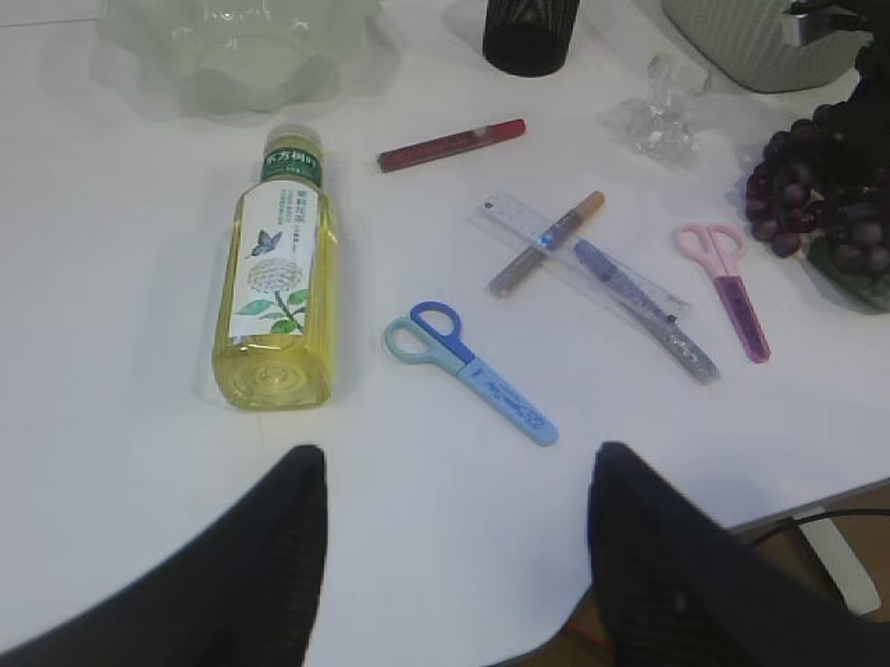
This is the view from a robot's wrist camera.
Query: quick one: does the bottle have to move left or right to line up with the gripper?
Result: Right
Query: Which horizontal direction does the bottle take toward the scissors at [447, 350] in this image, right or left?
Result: Right
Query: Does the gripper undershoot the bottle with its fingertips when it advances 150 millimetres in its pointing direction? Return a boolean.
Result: True
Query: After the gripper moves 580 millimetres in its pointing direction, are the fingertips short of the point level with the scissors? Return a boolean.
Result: False
